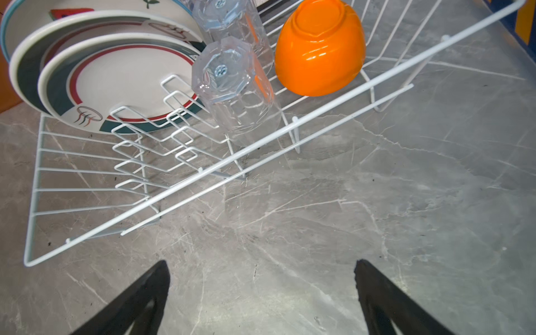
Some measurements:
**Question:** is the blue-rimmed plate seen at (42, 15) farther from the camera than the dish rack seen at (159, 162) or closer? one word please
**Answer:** Closer.

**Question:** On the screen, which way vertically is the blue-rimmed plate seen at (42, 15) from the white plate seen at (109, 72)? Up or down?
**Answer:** Up.

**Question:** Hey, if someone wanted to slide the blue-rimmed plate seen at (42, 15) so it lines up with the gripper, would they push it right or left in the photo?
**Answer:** Right.

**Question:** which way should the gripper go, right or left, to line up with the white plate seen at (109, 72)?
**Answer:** Left.

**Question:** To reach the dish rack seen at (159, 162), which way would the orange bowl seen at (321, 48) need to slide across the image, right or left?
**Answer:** Left.

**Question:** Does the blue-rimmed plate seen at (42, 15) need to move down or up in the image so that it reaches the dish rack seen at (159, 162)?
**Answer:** Down.

